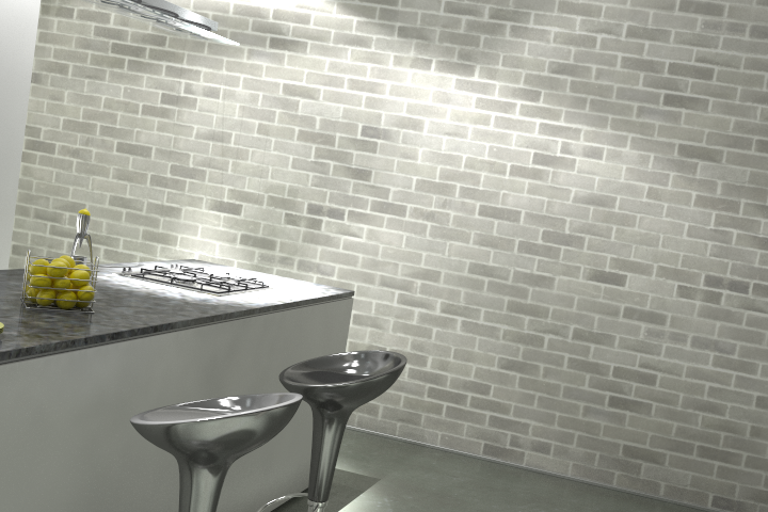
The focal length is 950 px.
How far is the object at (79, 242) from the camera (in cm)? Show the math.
Edge pixels: (83, 208), (89, 278)
Physical size ~ 26.1 cm
Apparent size = sqrt((89 - 83)**2 + (278 - 208)**2) = 70 px
Depth = focal length * physical size / apparent size = 950 * 26.1 / 70 = 354.2 cm
